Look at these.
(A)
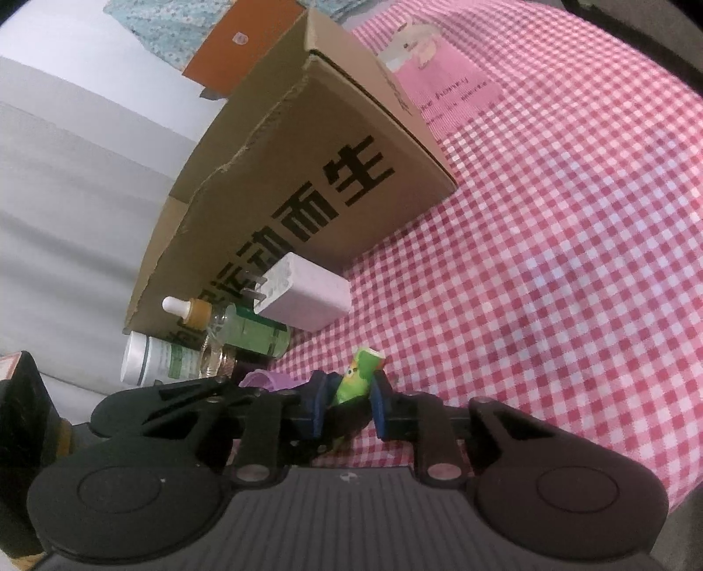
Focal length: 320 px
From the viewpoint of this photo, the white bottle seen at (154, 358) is 25.7 centimeters away.
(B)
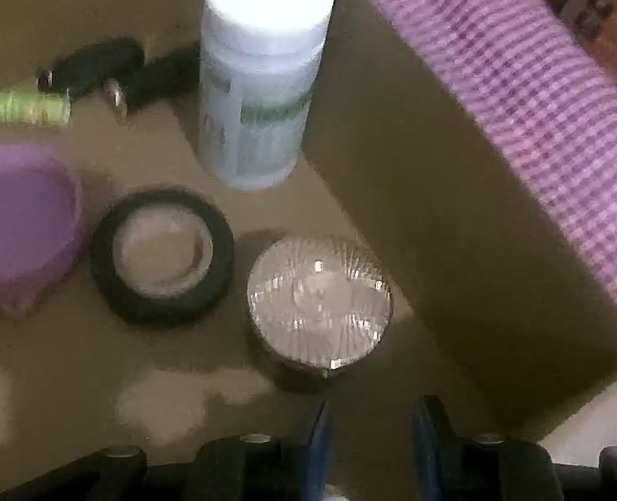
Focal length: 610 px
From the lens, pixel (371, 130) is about 25.8 centimeters away.
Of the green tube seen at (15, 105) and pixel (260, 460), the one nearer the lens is pixel (260, 460).
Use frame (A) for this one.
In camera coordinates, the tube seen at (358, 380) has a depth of 13.3 centimeters.
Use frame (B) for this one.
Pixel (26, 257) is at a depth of 26.1 centimeters.
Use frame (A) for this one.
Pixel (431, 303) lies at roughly 14.3 centimeters from the camera.
